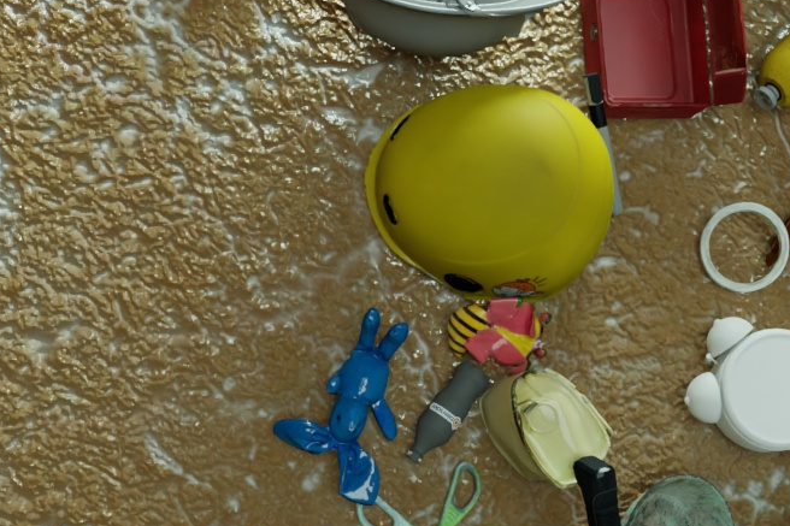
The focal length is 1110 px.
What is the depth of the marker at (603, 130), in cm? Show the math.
Edge pixels: (589, 72), (616, 215)
Actual size parallel to the image plane: about 14.6 cm
Apparent size = sqrt((616 - 589)^2 + (215 - 72)^2) = 146 px
Depth = focal length * actual size / apparent size = 1110 * 14.6 / 146 = 111.0 cm
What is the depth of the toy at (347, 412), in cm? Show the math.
Edge pixels: (407, 324), (303, 450)
Actual size parallel to the image plane: about 15.2 cm
Apparent size = sqrt((407 - 303)^2 + (450 - 324)^2) = 163 px
Depth = focal length * actual size / apparent size = 1110 * 15.2 / 163 = 103.5 cm
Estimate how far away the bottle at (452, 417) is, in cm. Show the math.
Edge pixels: (480, 366), (411, 460)
Actual size parallel to the image plane: about 11.2 cm
Apparent size = sqrt((480 - 411)^2 + (460 - 366)^2) = 117 px
Depth = focal length * actual size / apparent size = 1110 * 11.2 / 117 = 106.3 cm
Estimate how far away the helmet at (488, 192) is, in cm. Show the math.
Edge pixels: (364, 190), (612, 190)
Actual size parallel to the image plane: about 23.2 cm
Apparent size = 612 - 364 = 248 px
Depth = focal length * actual size / apparent size = 1110 * 23.2 / 248 = 103.8 cm
